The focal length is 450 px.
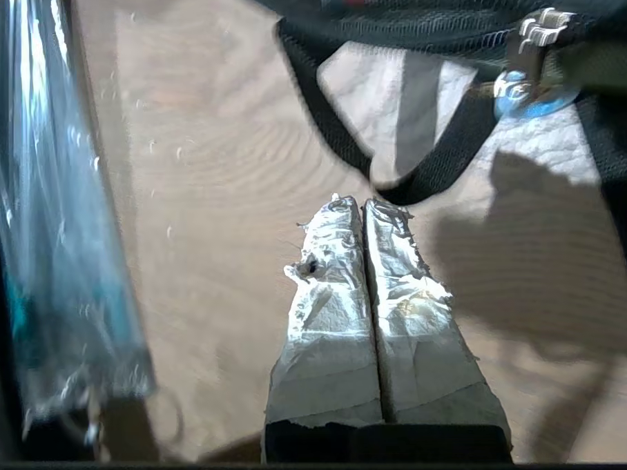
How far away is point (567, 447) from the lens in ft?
0.989

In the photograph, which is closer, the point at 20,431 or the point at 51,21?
the point at 51,21

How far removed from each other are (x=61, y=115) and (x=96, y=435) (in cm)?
42.1

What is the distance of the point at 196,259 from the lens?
445 millimetres

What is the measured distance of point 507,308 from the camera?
298 millimetres

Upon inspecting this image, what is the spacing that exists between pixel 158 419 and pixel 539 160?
525mm

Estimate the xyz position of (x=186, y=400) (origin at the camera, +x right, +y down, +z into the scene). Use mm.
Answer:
(-148, 194, 522)

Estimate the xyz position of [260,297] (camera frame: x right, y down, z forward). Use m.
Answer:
(-0.049, 0.058, 0.415)

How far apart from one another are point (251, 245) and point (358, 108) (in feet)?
0.523

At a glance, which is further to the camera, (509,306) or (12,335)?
(12,335)

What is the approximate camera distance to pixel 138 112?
0.434m

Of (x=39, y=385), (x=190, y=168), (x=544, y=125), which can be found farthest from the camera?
(x=39, y=385)

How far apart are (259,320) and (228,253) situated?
7.0 cm

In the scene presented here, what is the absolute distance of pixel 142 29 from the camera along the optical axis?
403 mm

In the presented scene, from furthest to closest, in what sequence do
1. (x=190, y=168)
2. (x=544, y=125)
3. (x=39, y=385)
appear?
(x=39, y=385) > (x=190, y=168) > (x=544, y=125)

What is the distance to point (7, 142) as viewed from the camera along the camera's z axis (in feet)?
1.478

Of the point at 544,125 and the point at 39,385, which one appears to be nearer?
the point at 544,125

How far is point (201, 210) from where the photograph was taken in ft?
1.391

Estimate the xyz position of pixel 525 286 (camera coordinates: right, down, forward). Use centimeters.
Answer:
(13.8, 3.4, 28.8)

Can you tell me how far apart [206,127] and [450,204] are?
0.221 metres

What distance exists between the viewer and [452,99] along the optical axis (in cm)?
28.0

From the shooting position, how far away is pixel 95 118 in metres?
0.455

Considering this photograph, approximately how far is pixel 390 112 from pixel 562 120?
0.346 feet
